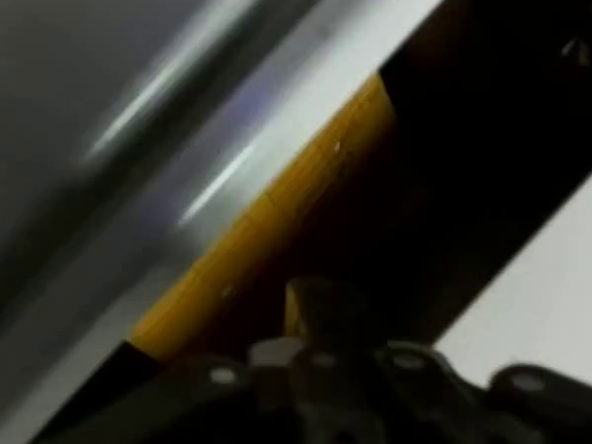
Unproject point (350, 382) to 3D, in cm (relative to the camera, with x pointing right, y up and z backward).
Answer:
(0.9, -2.8, -12.8)

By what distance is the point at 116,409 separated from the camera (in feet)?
0.36

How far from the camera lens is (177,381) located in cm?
11.9

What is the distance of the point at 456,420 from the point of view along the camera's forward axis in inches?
4.27

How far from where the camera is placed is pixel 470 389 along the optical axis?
13.2 cm

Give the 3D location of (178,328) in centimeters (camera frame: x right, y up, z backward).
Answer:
(-7.8, -7.0, -47.0)

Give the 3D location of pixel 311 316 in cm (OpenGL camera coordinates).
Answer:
(0.3, -2.0, -15.3)

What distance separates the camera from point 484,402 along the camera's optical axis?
128mm

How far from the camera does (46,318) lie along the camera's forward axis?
13.7 cm

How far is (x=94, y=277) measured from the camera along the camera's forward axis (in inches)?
5.42

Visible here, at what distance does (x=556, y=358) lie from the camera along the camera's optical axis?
0.796 ft

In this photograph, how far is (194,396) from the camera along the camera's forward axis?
0.12 metres
